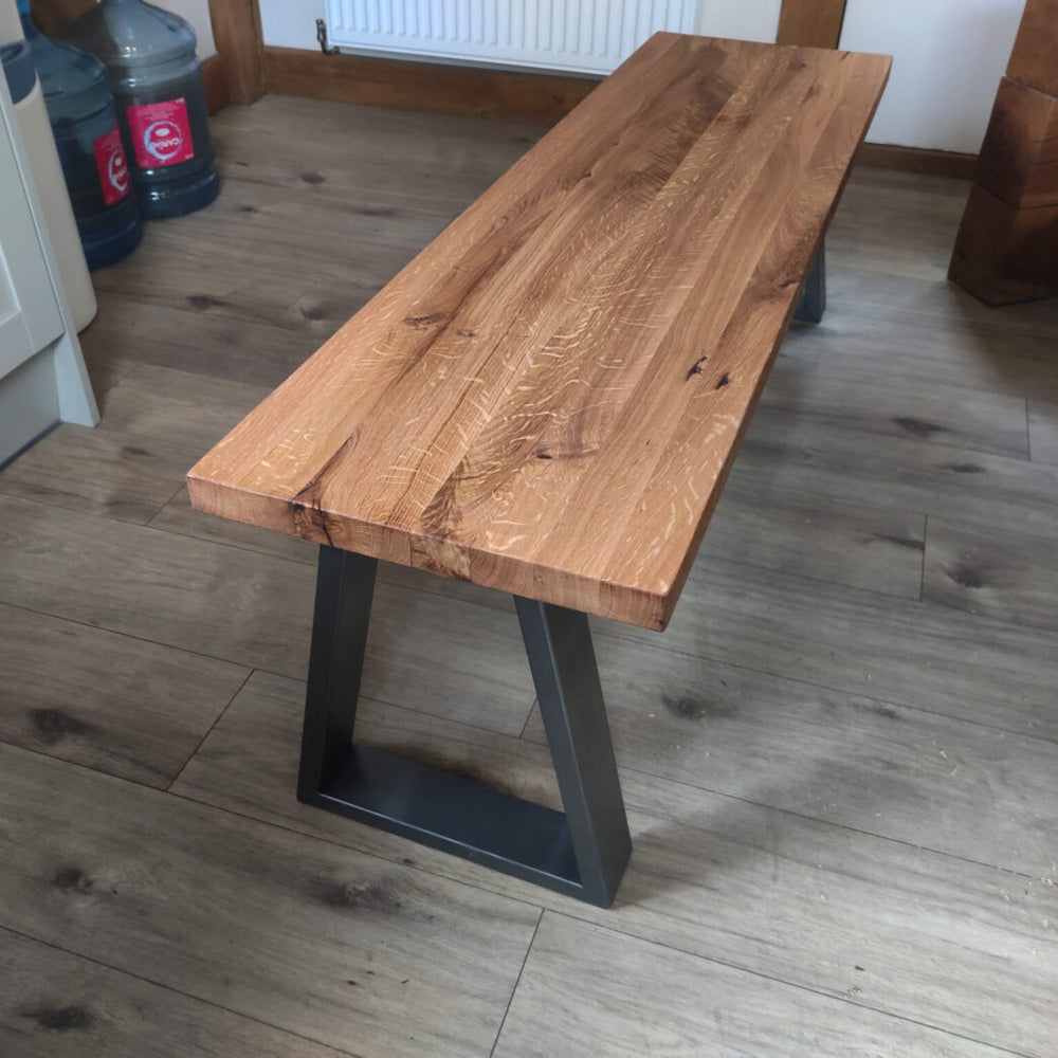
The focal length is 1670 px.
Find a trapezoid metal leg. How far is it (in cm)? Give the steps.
Pixel: (447, 794)
Opposite edges: (310, 657), (627, 847)
Size in pixels = √((627 − 310)² + (847 − 657)²) = 370 px
True size ≈ 35.0 cm
Depth = focal length × true size ÷ size in pixels = 1670 × 35.0 ÷ 370 = 158.0 cm
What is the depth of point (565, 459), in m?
1.370
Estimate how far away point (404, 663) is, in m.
1.815
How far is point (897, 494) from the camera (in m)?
2.073
